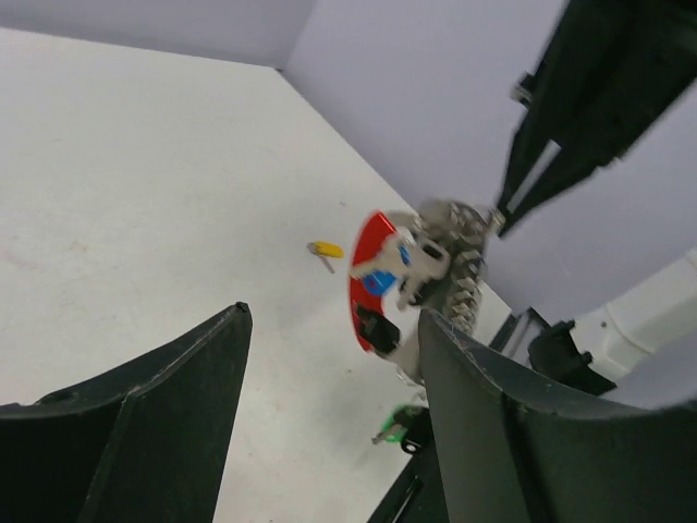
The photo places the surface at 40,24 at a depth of 57.0 centimeters.
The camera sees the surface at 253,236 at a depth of 52.4 centimeters.
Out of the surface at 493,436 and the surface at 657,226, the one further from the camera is the surface at 657,226.
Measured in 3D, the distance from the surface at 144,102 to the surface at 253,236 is 25.5 centimeters.
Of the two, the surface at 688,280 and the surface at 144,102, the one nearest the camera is the surface at 688,280.
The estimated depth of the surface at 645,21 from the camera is 18.3 centimeters.
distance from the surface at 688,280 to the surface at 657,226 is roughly 31.8 centimeters
